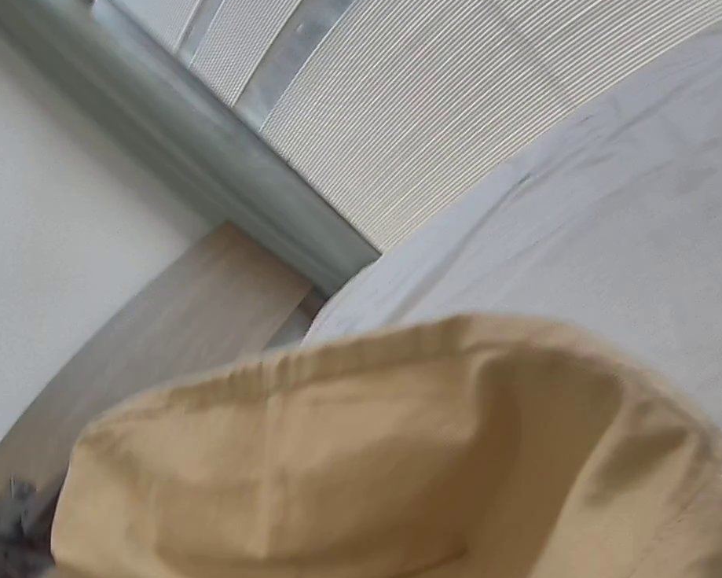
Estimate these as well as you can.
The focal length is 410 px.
- measured depth of the surface at column 670, row 153: 12 inches
- measured depth of the surface at column 514, row 107: 41 inches
- measured depth of the surface at column 398, row 115: 47 inches
- measured depth of the surface at column 138, row 107: 52 inches
- measured depth of the surface at column 551, row 288: 12 inches
- measured depth of the surface at column 547, row 103: 39 inches
- the surface at column 488, row 215 distance to camera: 25 inches
- direct distance the surface at column 547, row 103–the surface at column 398, row 115: 17 inches
